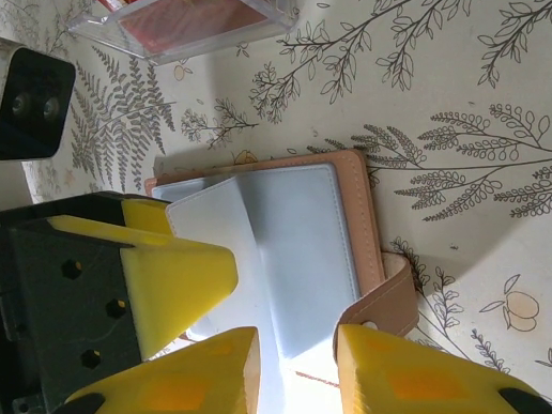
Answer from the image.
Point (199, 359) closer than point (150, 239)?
Yep.
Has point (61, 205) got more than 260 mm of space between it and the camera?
Nope.
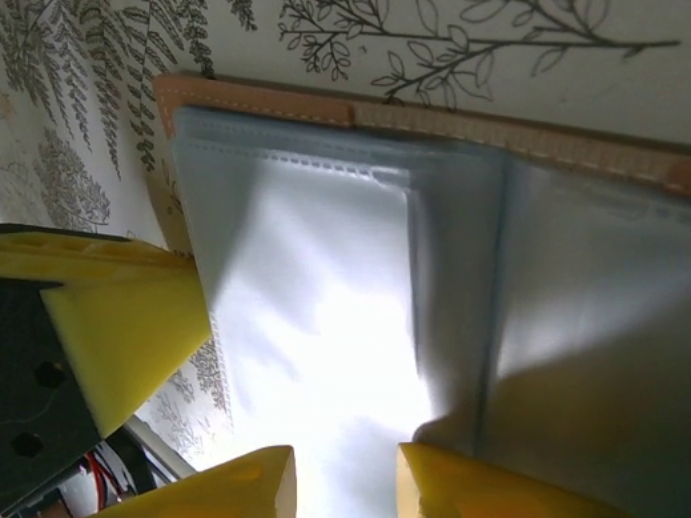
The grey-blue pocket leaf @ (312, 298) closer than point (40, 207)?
Yep.
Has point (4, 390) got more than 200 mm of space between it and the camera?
Nope.
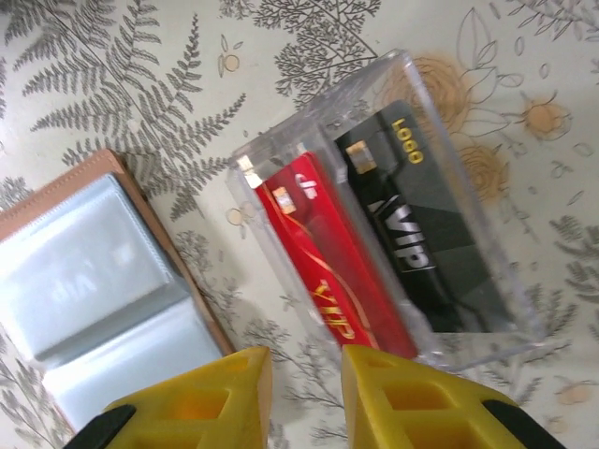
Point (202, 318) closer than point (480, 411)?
Nope.
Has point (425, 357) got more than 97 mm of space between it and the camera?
Yep.
